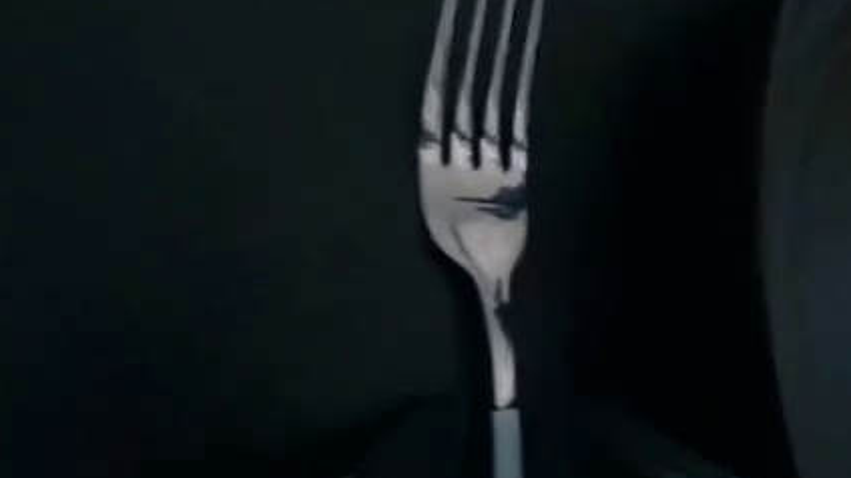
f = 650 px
Input: How far does the tines @ (x=500, y=47) lie from the point of view of this shot?
(A) 5 inches (B) 2 inches
Output: A
Input: Up or down, in the image from the gripper's camera, to point the fingers at the tines @ (x=500, y=47)?
(A) down (B) up
Output: B
